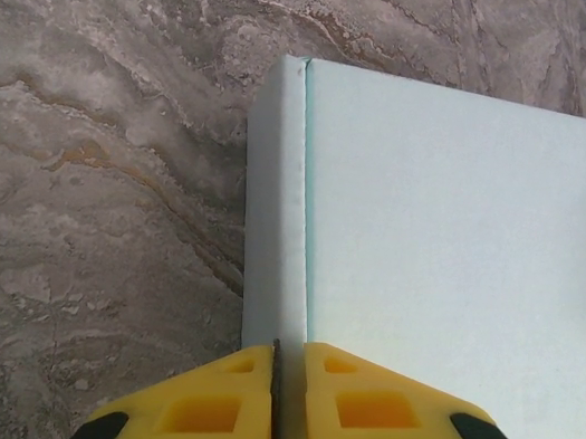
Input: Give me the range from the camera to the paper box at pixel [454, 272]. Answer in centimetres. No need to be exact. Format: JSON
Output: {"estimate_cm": 11}
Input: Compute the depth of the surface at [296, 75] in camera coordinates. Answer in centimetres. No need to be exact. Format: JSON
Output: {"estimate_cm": 11}
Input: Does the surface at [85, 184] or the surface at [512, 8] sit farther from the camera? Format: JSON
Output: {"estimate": "surface at [512, 8]"}
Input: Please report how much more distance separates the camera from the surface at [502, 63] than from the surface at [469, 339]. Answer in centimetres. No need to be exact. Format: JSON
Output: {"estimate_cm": 19}
